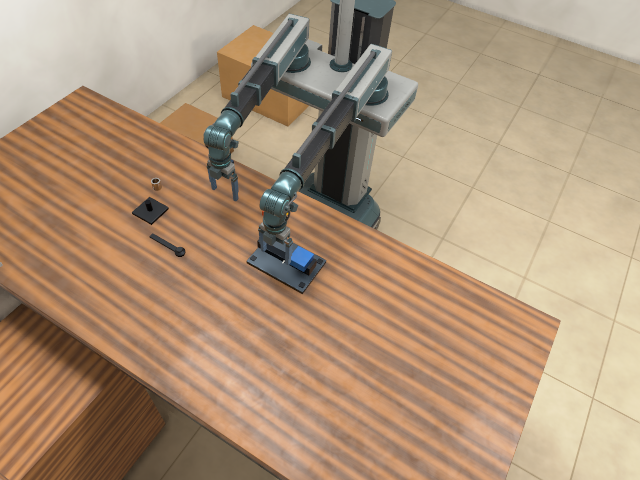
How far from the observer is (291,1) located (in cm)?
430.0

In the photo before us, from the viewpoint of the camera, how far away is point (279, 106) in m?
3.311

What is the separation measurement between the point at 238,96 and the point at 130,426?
1.263 m

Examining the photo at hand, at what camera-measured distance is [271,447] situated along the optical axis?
52.75 inches

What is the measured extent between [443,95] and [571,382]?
2175mm

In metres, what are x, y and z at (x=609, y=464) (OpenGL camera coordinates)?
(1.241, -0.962, -2.189)

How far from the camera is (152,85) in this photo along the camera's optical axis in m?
3.304

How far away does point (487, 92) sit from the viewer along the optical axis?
375.9 centimetres

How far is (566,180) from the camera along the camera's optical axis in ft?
10.626

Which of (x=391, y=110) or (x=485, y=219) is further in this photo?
(x=485, y=219)

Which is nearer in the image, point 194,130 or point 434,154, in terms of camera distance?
point 194,130

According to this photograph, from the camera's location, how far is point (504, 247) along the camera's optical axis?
2880 mm

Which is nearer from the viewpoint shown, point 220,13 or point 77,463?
point 77,463

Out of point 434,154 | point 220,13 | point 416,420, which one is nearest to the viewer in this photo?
point 416,420

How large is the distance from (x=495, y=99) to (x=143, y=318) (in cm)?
309.1

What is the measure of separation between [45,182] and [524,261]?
2364 millimetres

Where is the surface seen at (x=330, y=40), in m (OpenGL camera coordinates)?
(0.042, 0.791, -2.025)

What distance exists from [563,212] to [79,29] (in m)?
2.896

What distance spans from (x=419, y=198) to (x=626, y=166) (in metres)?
1.458

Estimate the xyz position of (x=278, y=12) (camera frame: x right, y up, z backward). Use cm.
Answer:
(-34.2, 187.3, -420.3)

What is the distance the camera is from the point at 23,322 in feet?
5.686

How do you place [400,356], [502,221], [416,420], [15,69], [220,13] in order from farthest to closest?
1. [220,13]
2. [502,221]
3. [15,69]
4. [400,356]
5. [416,420]

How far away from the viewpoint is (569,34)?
422.3cm
